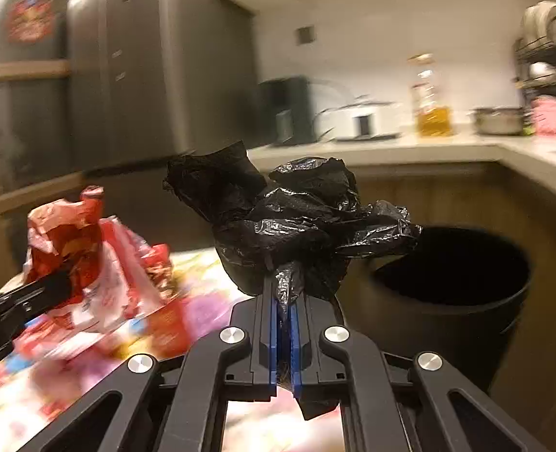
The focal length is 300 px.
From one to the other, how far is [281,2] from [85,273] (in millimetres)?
1516

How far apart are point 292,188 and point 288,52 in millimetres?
1470

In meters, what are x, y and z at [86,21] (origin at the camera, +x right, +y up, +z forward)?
(-0.885, 0.909, 0.908)

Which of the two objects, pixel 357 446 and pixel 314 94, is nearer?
pixel 357 446

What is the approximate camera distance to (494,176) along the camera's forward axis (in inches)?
27.37

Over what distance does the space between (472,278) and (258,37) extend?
4.906 ft

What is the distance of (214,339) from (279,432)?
0.206m

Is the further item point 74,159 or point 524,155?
point 74,159

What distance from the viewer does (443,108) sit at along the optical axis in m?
0.962

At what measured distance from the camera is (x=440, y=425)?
0.151 ft

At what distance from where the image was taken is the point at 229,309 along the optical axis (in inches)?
13.85

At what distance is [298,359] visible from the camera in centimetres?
7.4

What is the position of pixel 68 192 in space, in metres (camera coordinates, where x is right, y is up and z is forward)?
(-1.039, 0.147, 1.216)

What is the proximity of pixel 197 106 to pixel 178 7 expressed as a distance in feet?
1.282

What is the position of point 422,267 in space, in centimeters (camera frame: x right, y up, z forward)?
(22.5, -6.8, 42.6)

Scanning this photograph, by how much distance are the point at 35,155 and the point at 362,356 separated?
5.194ft

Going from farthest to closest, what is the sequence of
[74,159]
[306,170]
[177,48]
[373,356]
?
[74,159], [177,48], [306,170], [373,356]

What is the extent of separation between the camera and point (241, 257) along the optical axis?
0.117 m

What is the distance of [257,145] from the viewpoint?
54.99 inches

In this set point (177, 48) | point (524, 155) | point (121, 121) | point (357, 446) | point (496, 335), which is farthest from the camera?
point (121, 121)

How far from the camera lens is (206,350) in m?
0.073

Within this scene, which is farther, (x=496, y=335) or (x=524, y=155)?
(x=524, y=155)

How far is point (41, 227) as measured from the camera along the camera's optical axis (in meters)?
0.131
